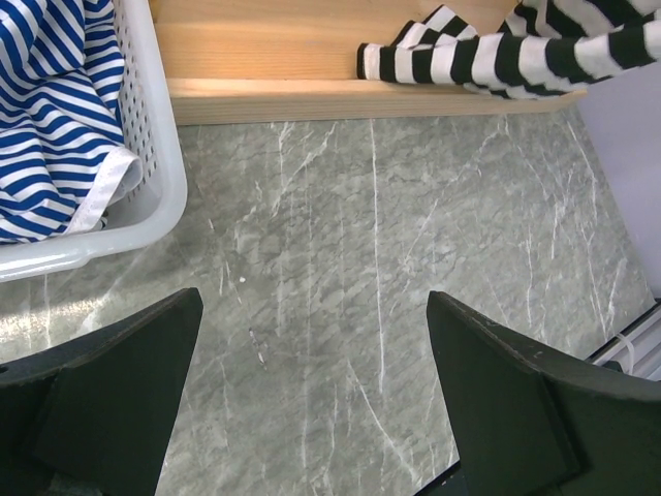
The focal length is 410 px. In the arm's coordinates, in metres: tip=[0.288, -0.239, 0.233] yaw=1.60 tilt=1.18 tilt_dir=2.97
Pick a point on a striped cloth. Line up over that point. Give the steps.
Striped cloth: pixel (67, 165)
Spot straight below the gripper: (210, 328)
Offset right in the image ~ -0.106 m
Offset up in the image ~ 0.085 m
Image right, in the arm's axes = (cos(yaw), sin(yaw)) = (cos(1.60), sin(1.60)) = (-0.029, 1.000)
Image up, in the arm's axes = (-sin(yaw), cos(yaw)) = (-1.000, -0.029)
Move = offset right * image right + offset up * image up = -0.106 * (-0.029, 1.000) + 0.085 * (-1.000, -0.029) = (-0.082, -0.108) m
Target = tip + move = (0.288, -0.239) + (-0.082, -0.108) = (0.206, -0.347) m
Distance to move = sqrt((-0.082)**2 + (-0.108)**2) = 0.136 m
Lined up before moving (within 0.02 m)? 0.136 >= 0.02, so no
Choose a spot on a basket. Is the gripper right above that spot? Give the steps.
Basket: pixel (148, 214)
Spot straight below the gripper: (210, 328)
Offset right in the image ~ -0.059 m
Offset up in the image ~ 0.062 m
Image right, in the arm's axes = (cos(yaw), sin(yaw)) = (cos(1.60), sin(1.60)) = (-0.029, 1.000)
Image up, in the arm's axes = (-sin(yaw), cos(yaw)) = (-1.000, -0.029)
Move = offset right * image right + offset up * image up = -0.059 * (-0.029, 1.000) + 0.062 * (-1.000, -0.029) = (-0.060, -0.061) m
Target = tip + move = (0.288, -0.239) + (-0.060, -0.061) = (0.228, -0.300) m
Distance to move = sqrt((-0.060)**2 + (-0.061)**2) = 0.086 m
Lined up (within 0.02 m)? 0.086 >= 0.02, so no
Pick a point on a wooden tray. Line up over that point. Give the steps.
Wooden tray: pixel (246, 61)
Spot straight below the gripper: (210, 328)
Offset right in the image ~ 0.008 m
Offset up in the image ~ 0.256 m
Image right, in the arm's axes = (cos(yaw), sin(yaw)) = (cos(1.60), sin(1.60)) = (-0.029, 1.000)
Image up, in the arm's axes = (-sin(yaw), cos(yaw)) = (-1.000, -0.029)
Move = offset right * image right + offset up * image up = 0.008 * (-0.029, 1.000) + 0.256 * (-1.000, -0.029) = (-0.256, 0.001) m
Target = tip + move = (0.288, -0.239) + (-0.256, 0.001) = (0.032, -0.238) m
Distance to move = sqrt((-0.256)**2 + 0.001**2) = 0.256 m
Lined up before moving (within 0.02 m)? 0.256 >= 0.02, so no
